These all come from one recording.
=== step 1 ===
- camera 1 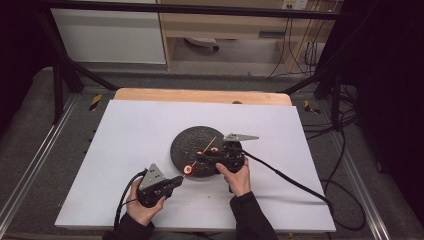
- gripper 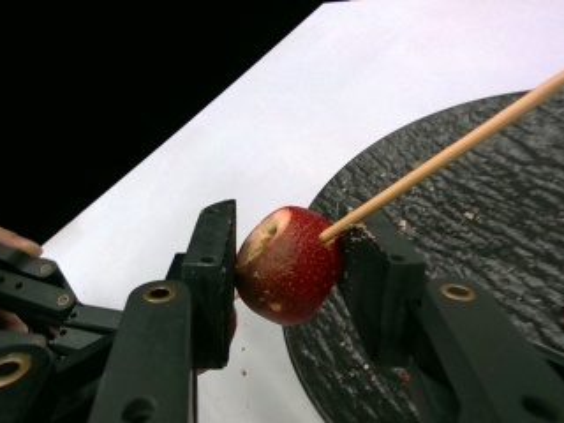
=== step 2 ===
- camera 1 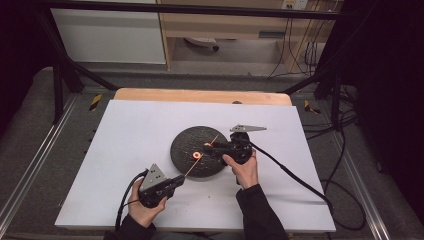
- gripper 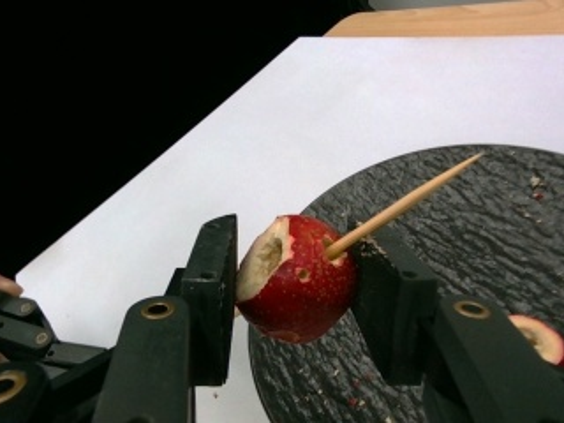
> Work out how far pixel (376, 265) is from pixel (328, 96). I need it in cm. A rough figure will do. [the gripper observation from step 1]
31 cm.
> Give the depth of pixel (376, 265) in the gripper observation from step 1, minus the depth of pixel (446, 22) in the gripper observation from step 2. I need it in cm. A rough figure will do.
-35 cm.
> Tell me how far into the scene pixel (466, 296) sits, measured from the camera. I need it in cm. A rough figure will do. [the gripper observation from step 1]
7 cm.
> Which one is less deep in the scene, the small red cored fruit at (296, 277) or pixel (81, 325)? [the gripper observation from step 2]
The small red cored fruit at (296, 277).
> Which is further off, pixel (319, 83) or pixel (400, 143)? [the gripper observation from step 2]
Pixel (319, 83).
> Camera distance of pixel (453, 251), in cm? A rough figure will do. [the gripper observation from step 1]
19 cm.
